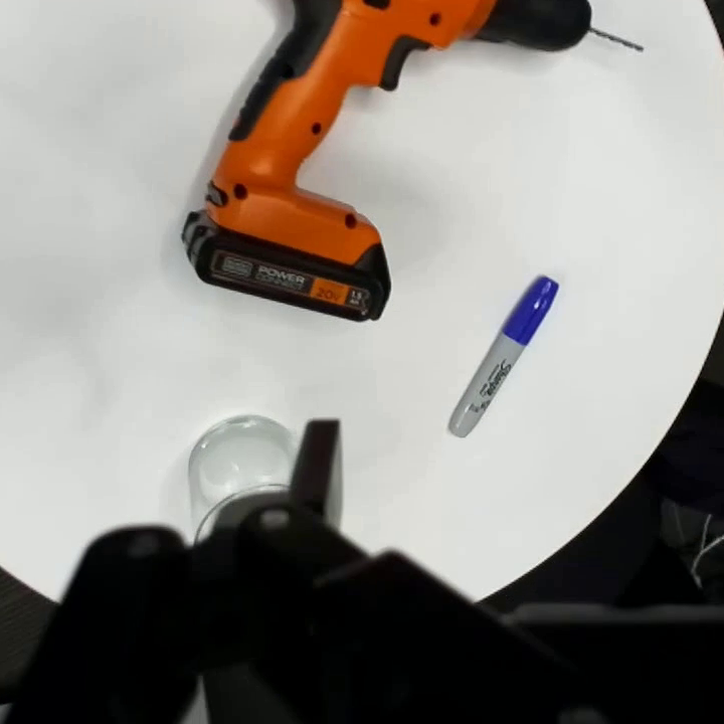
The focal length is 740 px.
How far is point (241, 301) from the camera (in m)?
0.471
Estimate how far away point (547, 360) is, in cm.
56.3
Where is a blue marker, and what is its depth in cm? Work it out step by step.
Pixel: (529, 313)
Opposite edges: (454, 433), (550, 278)
Apparent size = √((550 - 454)² + (433 - 278)²) = 182 px
Actual size ≈ 13.4 cm
Depth = focal length · actual size / apparent size = 740 · 13.4 / 182 = 54.5 cm
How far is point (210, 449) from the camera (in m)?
0.491
